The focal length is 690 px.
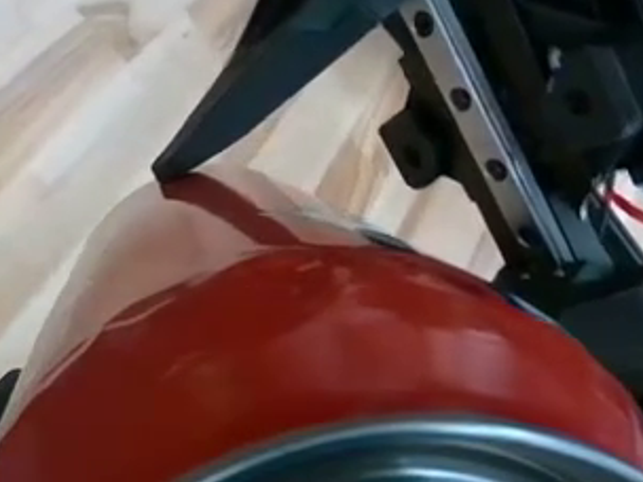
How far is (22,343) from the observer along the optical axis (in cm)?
29.3

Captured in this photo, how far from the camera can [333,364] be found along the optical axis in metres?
0.057

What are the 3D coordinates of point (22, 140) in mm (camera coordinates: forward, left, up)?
(323, 147, 50)

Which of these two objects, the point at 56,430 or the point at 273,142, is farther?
the point at 273,142

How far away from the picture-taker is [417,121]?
0.184m

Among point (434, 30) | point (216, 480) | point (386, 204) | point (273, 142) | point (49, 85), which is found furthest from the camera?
point (386, 204)

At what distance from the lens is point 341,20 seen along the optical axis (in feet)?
0.448

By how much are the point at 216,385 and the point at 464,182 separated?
140mm

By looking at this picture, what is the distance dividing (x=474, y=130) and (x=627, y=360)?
65 mm

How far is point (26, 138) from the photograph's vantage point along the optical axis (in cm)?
32.5

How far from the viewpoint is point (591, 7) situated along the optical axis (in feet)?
0.558

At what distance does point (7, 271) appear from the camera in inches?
11.75

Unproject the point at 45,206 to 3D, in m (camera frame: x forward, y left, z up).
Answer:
(0.322, 0.135, 0.017)

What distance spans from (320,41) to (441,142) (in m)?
0.058

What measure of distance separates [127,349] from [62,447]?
10 millimetres

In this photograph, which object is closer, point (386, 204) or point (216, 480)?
point (216, 480)

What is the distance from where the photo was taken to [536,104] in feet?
0.567

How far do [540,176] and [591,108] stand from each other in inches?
0.78

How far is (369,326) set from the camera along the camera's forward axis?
61mm

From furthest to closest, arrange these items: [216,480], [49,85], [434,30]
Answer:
[49,85]
[434,30]
[216,480]

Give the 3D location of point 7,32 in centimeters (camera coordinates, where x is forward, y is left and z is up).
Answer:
(33.5, 15.9, 10.6)

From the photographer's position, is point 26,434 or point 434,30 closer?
point 26,434

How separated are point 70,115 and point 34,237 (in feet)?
0.238
